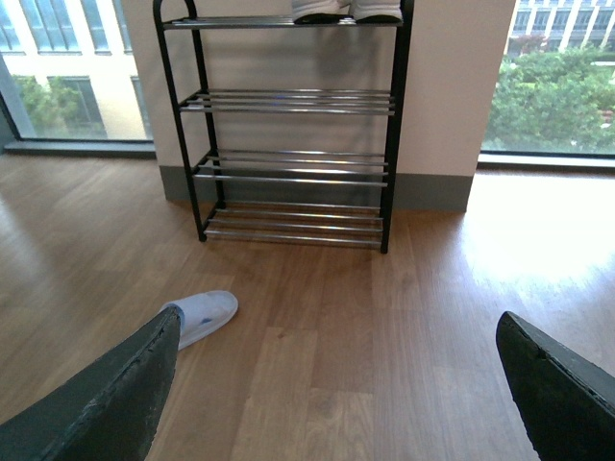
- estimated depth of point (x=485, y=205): 120.6 cm
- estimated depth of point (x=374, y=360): 71.0 cm
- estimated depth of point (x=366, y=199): 118.4 cm
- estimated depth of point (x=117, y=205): 121.0 cm
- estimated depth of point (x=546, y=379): 8.0 cm
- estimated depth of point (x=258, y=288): 87.4 cm
